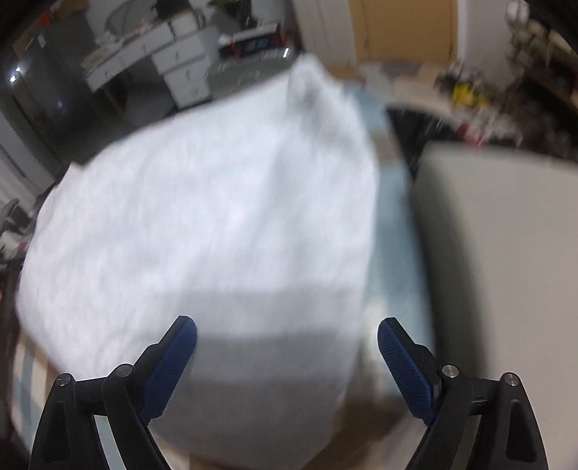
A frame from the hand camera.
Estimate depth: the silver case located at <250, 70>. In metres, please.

0.949 metres

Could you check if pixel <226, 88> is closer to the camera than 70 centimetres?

no

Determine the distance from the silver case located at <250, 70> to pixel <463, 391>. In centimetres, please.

123.9 centimetres

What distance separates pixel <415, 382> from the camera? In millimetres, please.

64 millimetres

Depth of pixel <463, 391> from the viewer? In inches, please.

2.0 inches

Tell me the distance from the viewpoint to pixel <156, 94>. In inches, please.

54.3 inches

